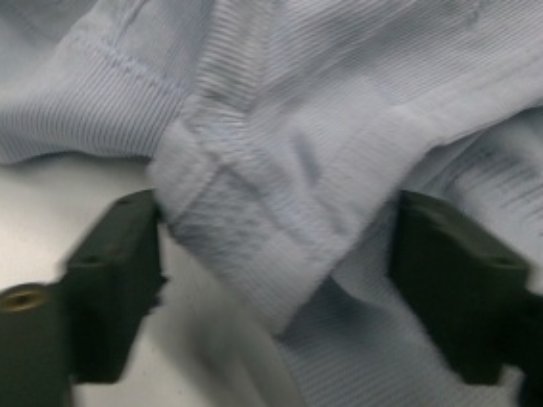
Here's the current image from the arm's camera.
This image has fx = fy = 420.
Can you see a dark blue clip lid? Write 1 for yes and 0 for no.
0
Give me the depth of the garment seen at (269, 217).
around 3.8 in
distance from camera to point (279, 281)?
around 3.7 in
